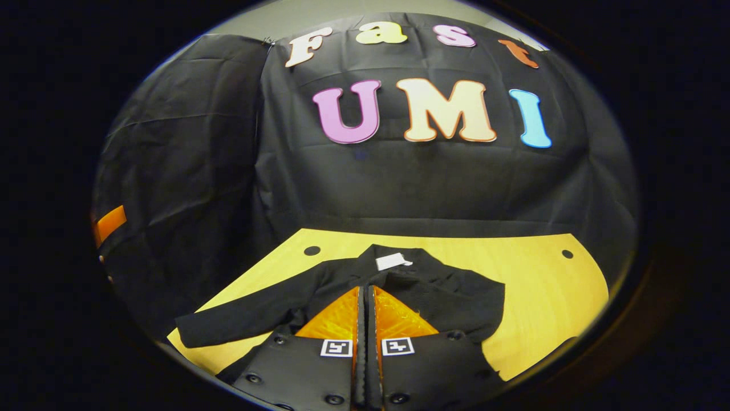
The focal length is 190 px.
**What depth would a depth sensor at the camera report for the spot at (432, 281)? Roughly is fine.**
365 mm

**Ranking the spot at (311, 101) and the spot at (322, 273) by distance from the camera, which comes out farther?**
the spot at (311, 101)

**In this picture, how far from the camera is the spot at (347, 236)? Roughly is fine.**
634 mm

